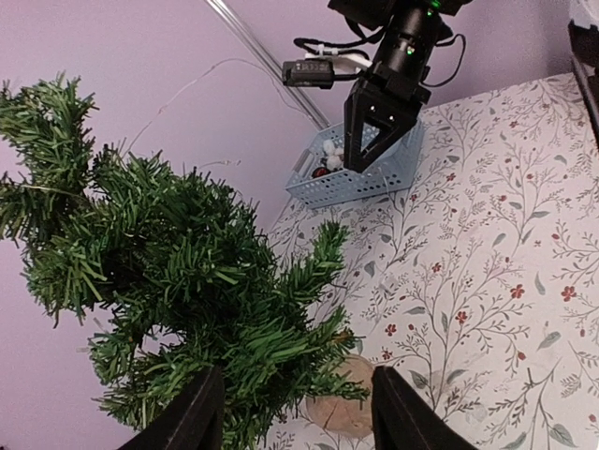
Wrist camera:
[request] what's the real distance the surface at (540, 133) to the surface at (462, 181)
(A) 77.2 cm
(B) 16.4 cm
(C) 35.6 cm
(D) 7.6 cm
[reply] B
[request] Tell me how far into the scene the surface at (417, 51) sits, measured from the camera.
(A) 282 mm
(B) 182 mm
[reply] A
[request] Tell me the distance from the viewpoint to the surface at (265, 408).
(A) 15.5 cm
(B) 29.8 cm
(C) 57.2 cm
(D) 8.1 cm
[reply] A
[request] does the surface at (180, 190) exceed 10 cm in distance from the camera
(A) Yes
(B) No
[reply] A
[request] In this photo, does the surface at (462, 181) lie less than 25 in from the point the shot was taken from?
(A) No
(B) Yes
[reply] B
